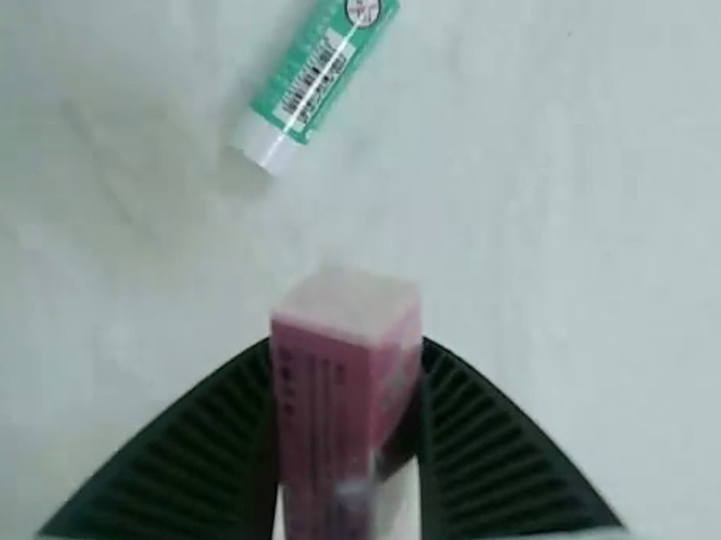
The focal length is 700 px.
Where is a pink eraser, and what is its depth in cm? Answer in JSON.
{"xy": [344, 501], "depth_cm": 11.5}
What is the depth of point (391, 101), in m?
0.208
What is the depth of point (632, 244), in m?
0.214
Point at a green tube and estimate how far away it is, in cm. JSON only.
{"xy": [314, 60], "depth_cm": 20.3}
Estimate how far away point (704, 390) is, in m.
0.221
